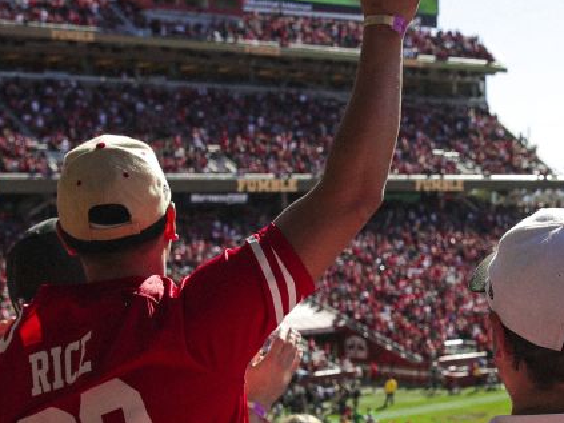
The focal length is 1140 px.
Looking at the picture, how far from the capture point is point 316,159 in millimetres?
50454

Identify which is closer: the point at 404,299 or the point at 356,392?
the point at 356,392

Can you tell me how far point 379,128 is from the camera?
237 cm

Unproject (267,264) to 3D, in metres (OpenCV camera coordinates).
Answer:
(-0.03, 0.11, 2.38)

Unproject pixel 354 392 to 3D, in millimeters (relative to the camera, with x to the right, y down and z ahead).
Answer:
(2038, 5203, 32772)

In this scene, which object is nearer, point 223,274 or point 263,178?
point 223,274

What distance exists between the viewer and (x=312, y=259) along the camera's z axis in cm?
238

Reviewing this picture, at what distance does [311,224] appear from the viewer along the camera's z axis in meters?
2.38

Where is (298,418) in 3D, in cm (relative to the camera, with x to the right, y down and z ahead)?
(6, 77, 431)

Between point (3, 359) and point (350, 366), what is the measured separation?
112ft

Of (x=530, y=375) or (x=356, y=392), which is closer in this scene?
(x=530, y=375)

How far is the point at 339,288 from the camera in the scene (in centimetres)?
4094

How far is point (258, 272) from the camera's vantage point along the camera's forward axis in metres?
2.38

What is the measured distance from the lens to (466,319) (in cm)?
4064

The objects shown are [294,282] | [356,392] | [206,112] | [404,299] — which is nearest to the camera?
[294,282]

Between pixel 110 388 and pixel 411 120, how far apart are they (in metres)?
54.0

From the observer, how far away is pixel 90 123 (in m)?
48.3

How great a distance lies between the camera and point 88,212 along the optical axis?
2.58 m

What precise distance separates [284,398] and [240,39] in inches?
985

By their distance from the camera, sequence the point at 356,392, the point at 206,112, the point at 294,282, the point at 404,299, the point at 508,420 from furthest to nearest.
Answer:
1. the point at 206,112
2. the point at 404,299
3. the point at 356,392
4. the point at 294,282
5. the point at 508,420

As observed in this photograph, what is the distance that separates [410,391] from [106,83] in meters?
22.2

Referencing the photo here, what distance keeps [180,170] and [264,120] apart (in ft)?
22.6

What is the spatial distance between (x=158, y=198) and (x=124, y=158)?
0.11m
